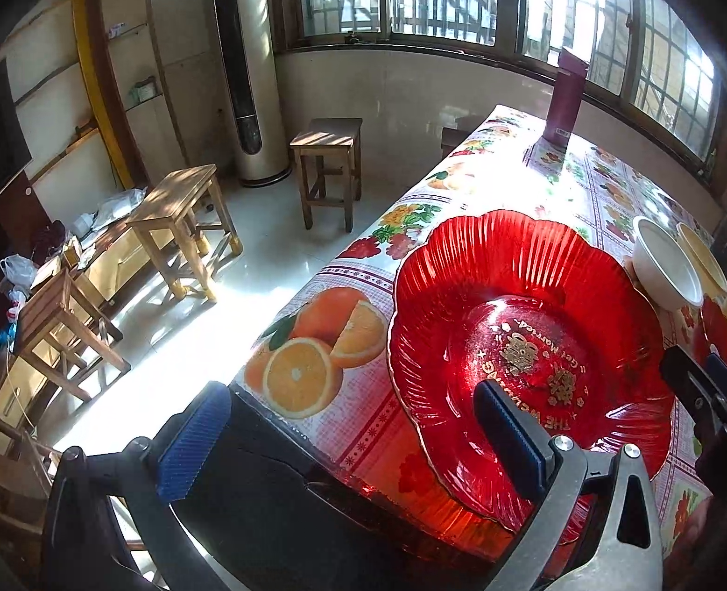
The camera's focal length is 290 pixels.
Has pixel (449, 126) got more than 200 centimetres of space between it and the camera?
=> no
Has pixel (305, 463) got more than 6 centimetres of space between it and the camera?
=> yes
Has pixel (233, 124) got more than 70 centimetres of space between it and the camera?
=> yes
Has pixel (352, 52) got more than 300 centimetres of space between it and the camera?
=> no
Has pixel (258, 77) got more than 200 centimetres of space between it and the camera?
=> no
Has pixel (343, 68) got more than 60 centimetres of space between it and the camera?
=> yes
